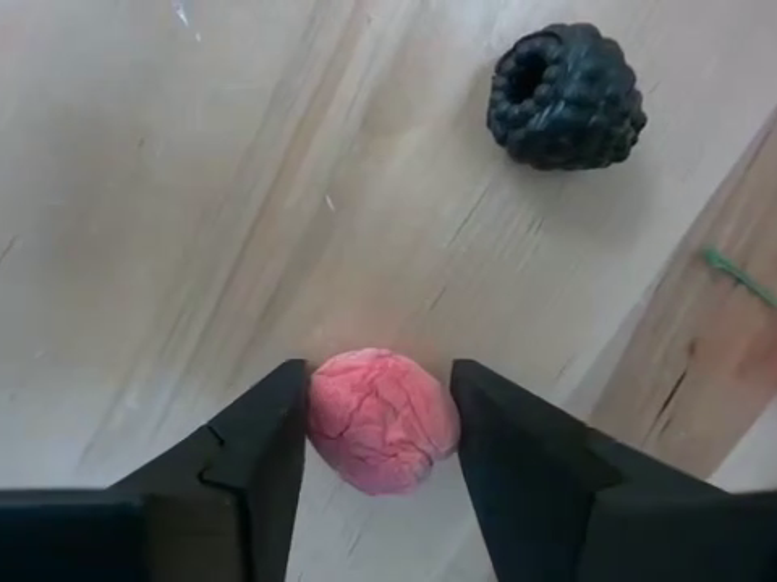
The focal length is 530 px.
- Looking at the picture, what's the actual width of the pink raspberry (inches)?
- 1.1 inches
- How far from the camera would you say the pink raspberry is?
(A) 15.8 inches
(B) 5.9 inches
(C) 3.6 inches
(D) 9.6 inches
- (C)
